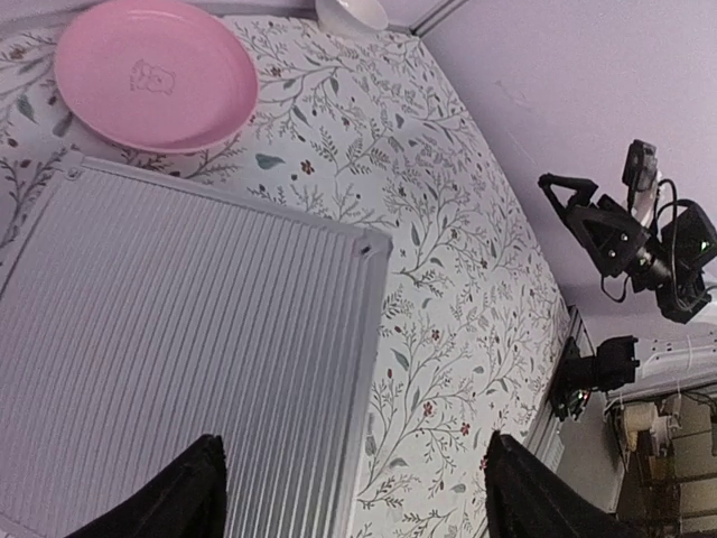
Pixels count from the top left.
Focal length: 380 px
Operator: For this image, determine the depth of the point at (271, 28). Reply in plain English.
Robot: The point at (271, 28) has a depth from the camera of 16.7 inches.
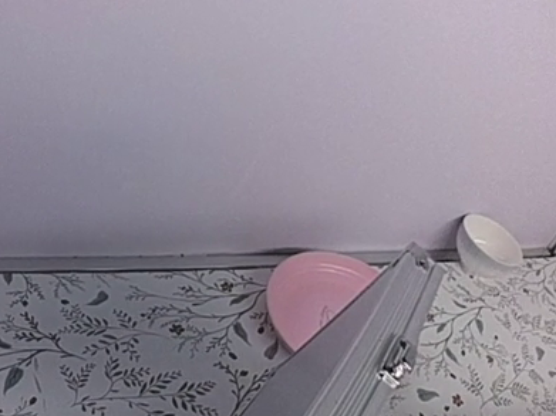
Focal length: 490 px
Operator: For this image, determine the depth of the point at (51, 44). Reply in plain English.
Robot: The point at (51, 44) has a depth from the camera of 15.1 inches.
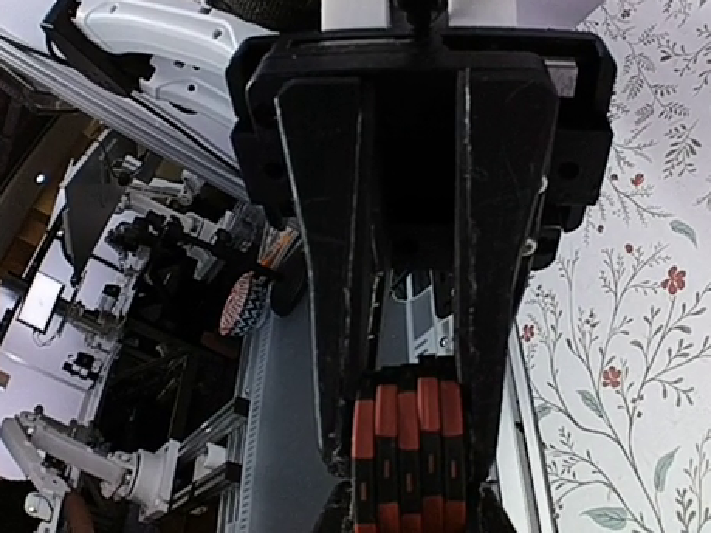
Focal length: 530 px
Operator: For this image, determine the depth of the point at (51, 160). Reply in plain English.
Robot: The point at (51, 160) has a depth from the camera of 176.6 inches.
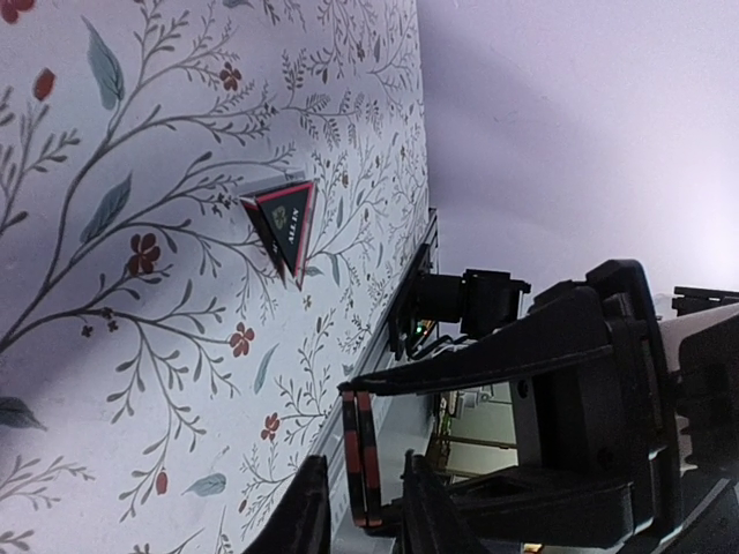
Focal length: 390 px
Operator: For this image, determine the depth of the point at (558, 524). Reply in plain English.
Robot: The point at (558, 524) has a depth from the camera of 3.3 inches.
